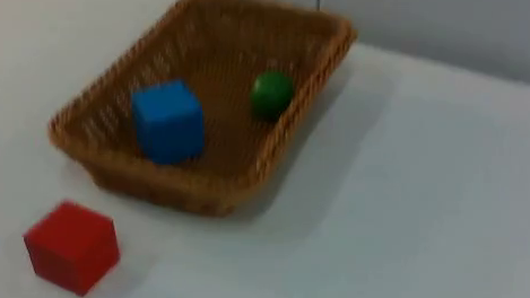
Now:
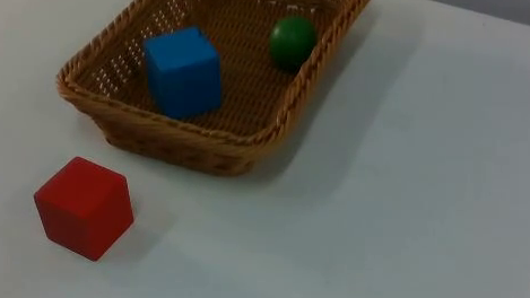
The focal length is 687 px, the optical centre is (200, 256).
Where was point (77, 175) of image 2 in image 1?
[66, 218]
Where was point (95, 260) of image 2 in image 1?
[83, 295]
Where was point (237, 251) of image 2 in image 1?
[219, 289]
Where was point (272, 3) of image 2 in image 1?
[253, 59]
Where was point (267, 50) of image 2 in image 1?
[248, 102]
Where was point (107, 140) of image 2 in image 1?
[95, 183]
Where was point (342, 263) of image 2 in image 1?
out of view
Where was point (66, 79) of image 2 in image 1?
[56, 128]
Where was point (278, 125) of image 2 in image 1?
[258, 172]
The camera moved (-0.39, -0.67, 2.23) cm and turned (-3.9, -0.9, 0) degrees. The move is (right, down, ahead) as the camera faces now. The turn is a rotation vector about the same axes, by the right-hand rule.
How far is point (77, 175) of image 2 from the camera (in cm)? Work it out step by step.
In image 1: (66, 218)
Lens distortion: small
With the camera's turn undone = (66, 218) rotated by (3.9, 0.9, 0) degrees = (76, 171)
Disparity in y = 171 - 175 = -4 px, too small to triangulate
Depth by eye ≈ 49.8 cm
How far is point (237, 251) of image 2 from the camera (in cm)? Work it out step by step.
In image 1: (219, 289)
Lens distortion: small
With the camera's turn undone = (219, 289) rotated by (3.9, 0.9, 0) degrees = (230, 242)
Disparity in y = 242 - 251 = -9 px, too small to triangulate
Depth by eye ≈ 50.5 cm
